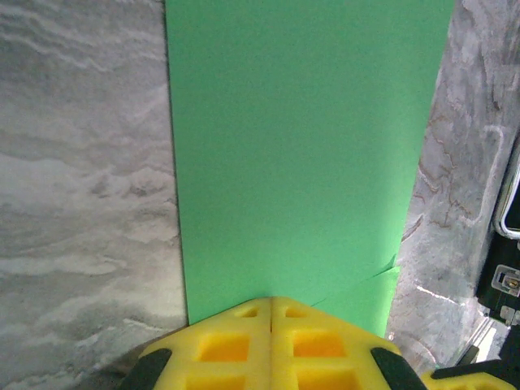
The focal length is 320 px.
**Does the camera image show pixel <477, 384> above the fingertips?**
No

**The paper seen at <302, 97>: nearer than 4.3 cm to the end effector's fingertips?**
No

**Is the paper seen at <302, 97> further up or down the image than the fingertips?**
Up

